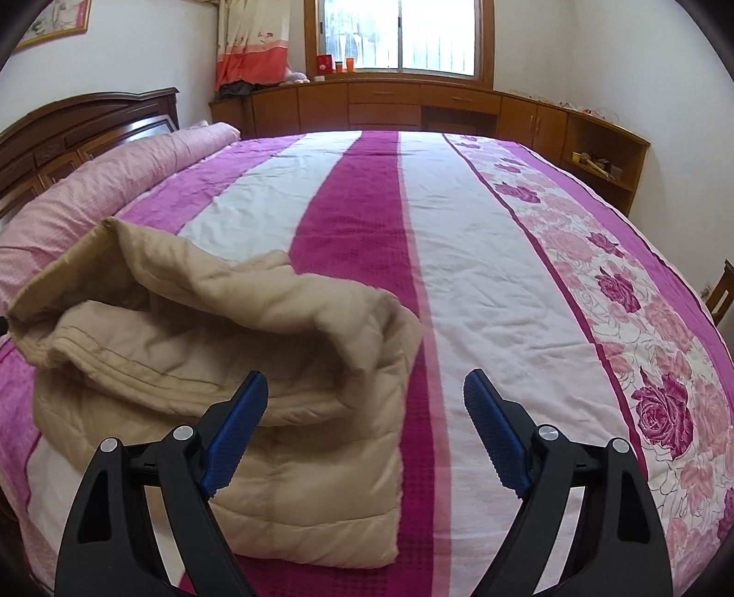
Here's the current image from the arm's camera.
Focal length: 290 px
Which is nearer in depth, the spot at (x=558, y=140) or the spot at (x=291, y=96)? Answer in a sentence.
Of the two, the spot at (x=558, y=140) and the spot at (x=291, y=96), the one nearest the camera is the spot at (x=558, y=140).
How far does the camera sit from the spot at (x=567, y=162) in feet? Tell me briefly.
The scene depth at the spot at (x=567, y=162) is 4.8 feet.
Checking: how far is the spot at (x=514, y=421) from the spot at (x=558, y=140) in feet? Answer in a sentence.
The direct distance between the spot at (x=514, y=421) and the spot at (x=558, y=140) works out to 7.3 feet.
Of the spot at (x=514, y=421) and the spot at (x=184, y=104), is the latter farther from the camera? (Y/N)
Y
